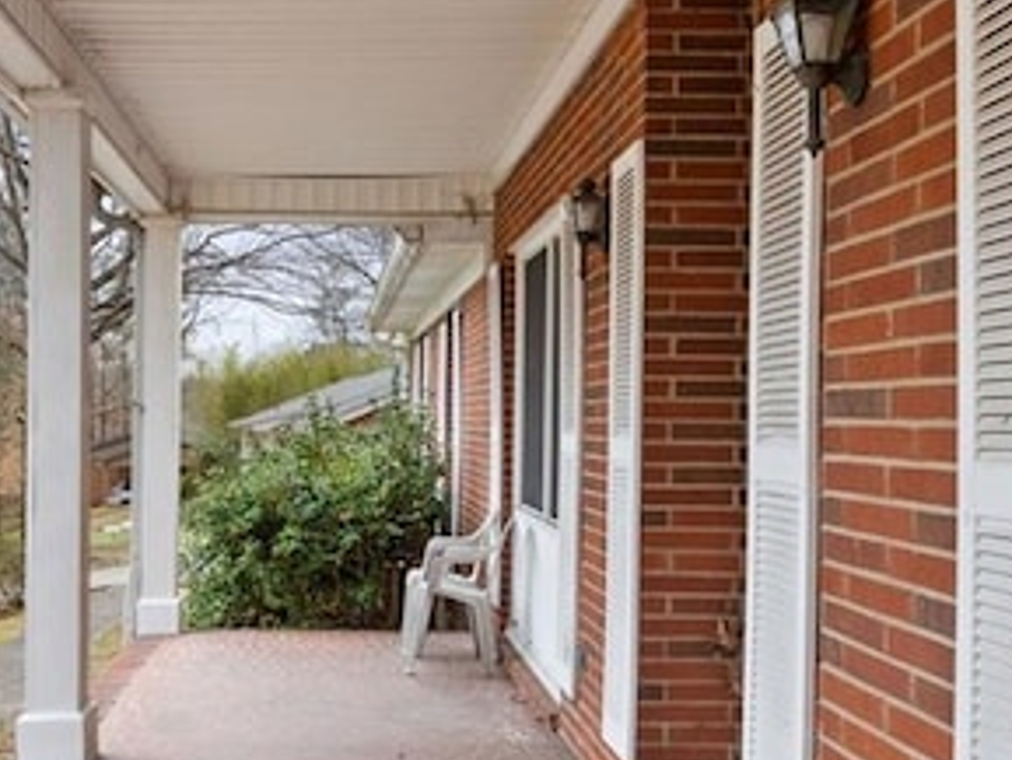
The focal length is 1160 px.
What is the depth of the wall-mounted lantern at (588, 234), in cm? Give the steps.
Opposite edges: (583, 178), (602, 261)
Physical span ~ 34.5 cm
Apparent span = sqrt((602 - 583)**2 + (261 - 178)**2) = 85 px
Depth = focal length * physical span / apparent span = 1160 * 34.5 / 85 = 470.8 cm
